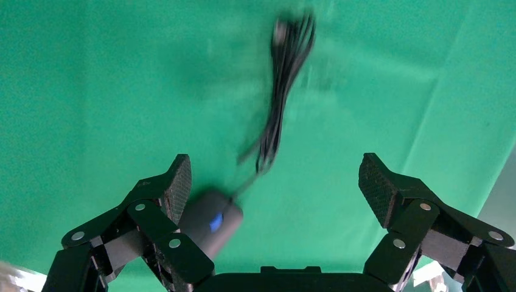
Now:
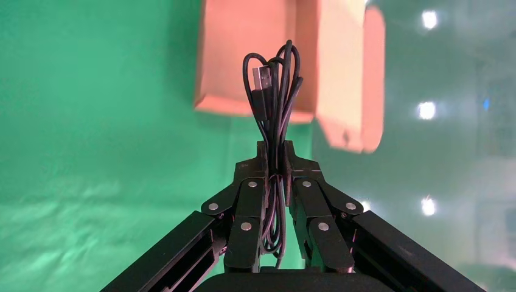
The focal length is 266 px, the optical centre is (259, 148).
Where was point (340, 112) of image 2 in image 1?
out of view
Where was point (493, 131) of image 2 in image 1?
out of view
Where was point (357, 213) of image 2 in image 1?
on the gripper
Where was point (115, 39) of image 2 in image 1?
out of view
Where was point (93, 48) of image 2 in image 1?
out of view
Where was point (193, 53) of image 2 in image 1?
out of view
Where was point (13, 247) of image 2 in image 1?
[219, 94]
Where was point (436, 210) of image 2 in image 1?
out of view
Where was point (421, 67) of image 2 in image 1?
out of view
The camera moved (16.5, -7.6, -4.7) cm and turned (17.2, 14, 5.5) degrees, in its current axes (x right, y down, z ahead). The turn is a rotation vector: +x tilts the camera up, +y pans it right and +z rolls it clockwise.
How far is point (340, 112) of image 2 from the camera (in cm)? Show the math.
Match in image 1: out of view, so can't triangulate
Depth ≈ 48.0 cm
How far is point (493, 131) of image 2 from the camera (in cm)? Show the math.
Match in image 1: out of view, so can't triangulate
Depth ≈ 80.4 cm
